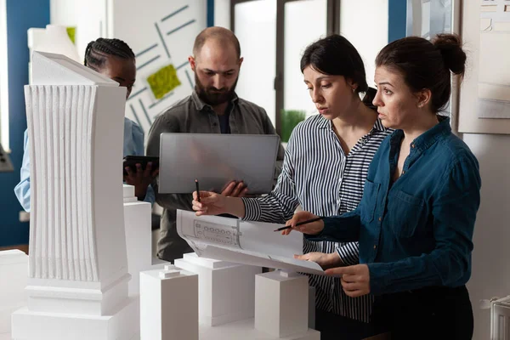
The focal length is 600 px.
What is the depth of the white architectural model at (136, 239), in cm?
151.0
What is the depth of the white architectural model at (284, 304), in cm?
128.0
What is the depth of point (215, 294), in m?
1.382
